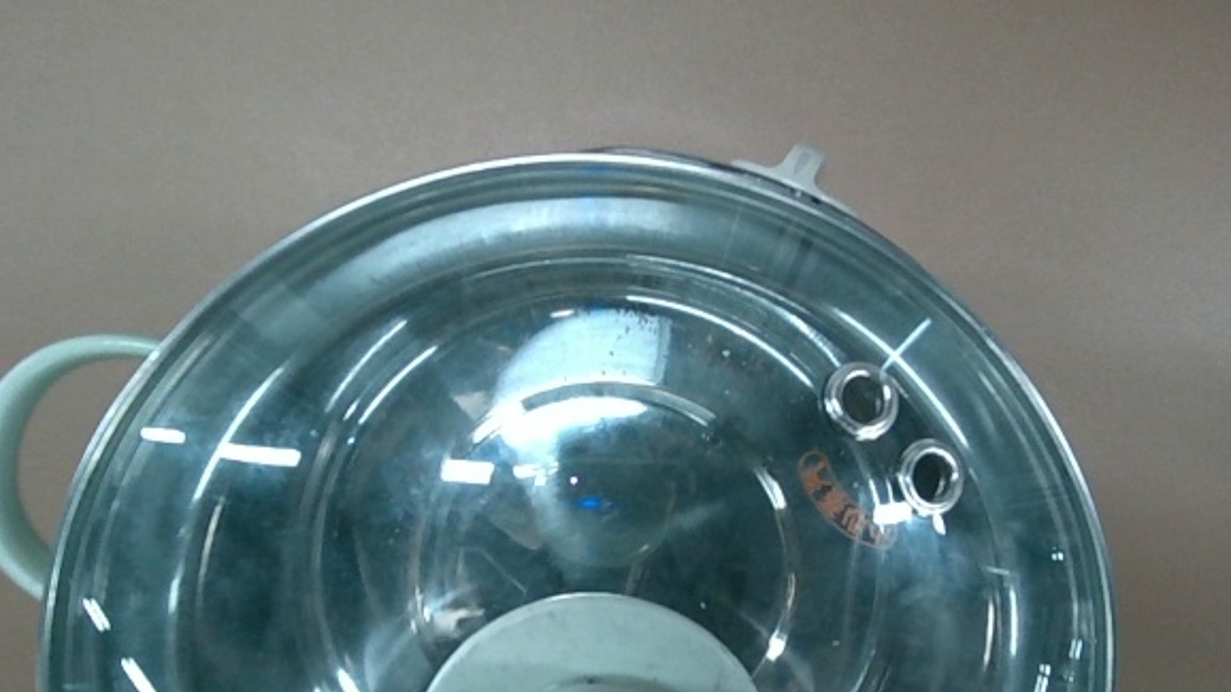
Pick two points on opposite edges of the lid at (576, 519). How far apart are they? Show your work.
Real size ≈ 22.7 cm
Edge pixels: (69, 513), (1095, 527)
Size in pixels = √((1095 − 69)² + (527 − 513)²) = 1026 px
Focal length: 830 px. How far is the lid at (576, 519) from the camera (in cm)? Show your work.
Distance from the camera = focal length × real size ÷ size in pixels = 830 × 22.7 ÷ 1026 = 18.4 cm
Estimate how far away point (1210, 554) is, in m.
0.341
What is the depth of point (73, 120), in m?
0.292
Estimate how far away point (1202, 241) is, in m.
0.321
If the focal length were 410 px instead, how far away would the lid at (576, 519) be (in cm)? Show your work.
Distance from the camera = focal length × real size ÷ size in pixels = 410 × 22.7 ÷ 1026 = 9.1 cm
